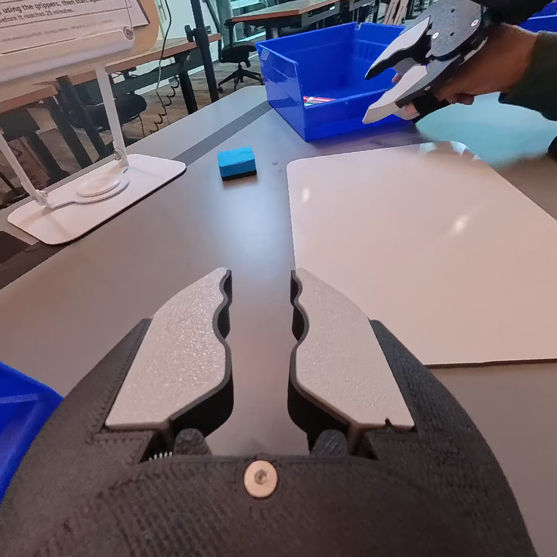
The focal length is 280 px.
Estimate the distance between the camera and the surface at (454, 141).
39.5 centimetres

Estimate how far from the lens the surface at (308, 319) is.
9.5 centimetres

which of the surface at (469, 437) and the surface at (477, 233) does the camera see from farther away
the surface at (477, 233)

